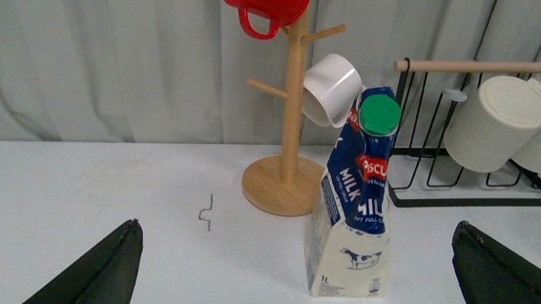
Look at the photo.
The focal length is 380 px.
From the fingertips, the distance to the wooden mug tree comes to 41.5 cm.
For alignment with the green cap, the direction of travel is right.
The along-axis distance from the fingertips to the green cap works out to 18.7 cm.
